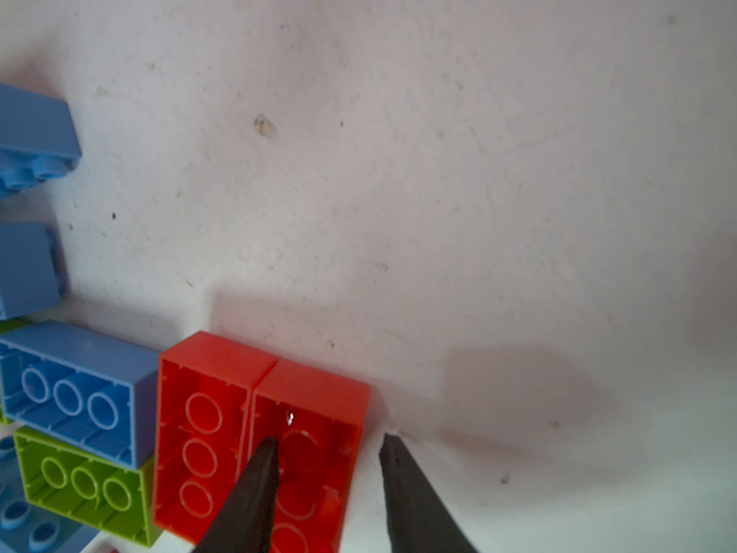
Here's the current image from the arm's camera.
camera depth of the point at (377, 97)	87 mm
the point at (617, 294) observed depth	89 mm
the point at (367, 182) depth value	91 mm
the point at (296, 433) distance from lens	90 mm
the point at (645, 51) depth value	78 mm
